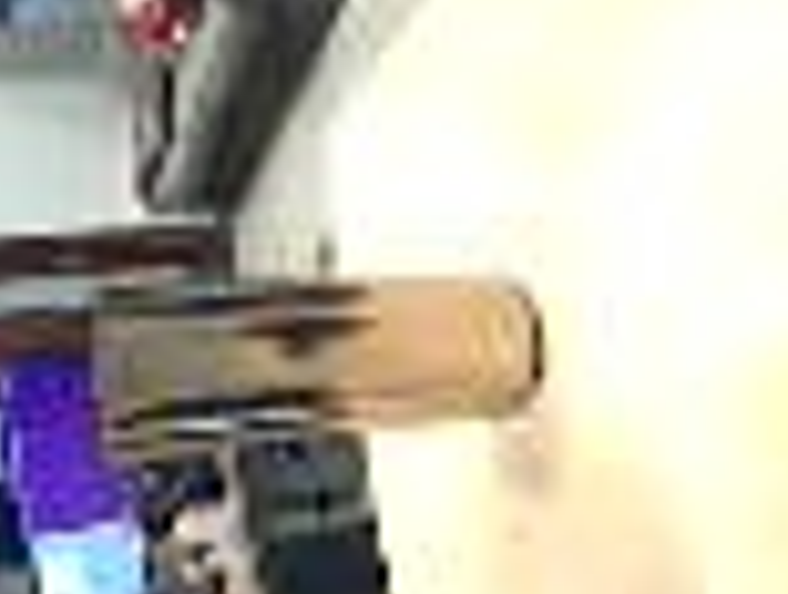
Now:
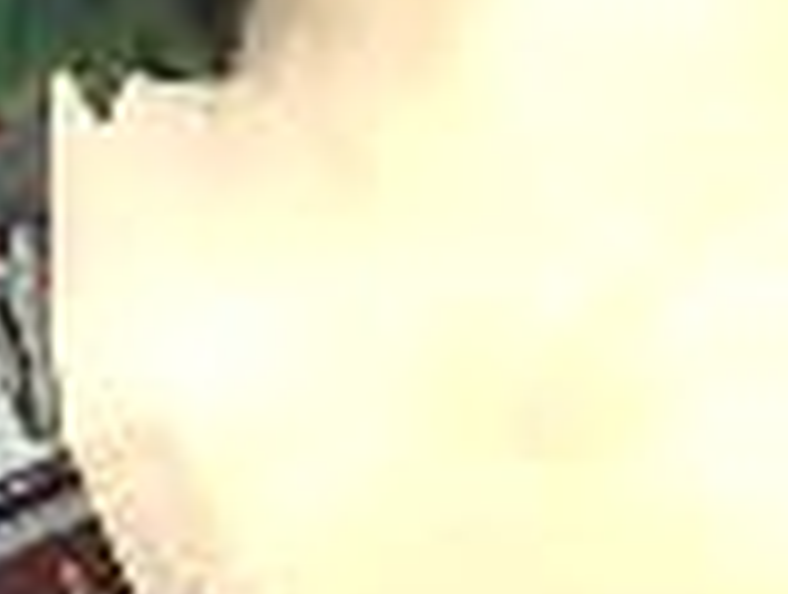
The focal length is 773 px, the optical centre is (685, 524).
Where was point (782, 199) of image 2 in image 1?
out of view
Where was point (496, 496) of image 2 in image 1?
out of view
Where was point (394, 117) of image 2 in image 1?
out of view
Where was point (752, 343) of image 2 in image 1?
out of view
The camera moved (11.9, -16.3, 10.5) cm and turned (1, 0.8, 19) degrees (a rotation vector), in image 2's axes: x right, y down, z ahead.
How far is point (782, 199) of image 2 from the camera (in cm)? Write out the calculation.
Match in image 1: out of view, so can't triangulate
Depth by eye ≈ 9.9 cm
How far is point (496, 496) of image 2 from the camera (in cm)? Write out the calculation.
Match in image 1: out of view, so can't triangulate
Depth by eye ≈ 17.1 cm
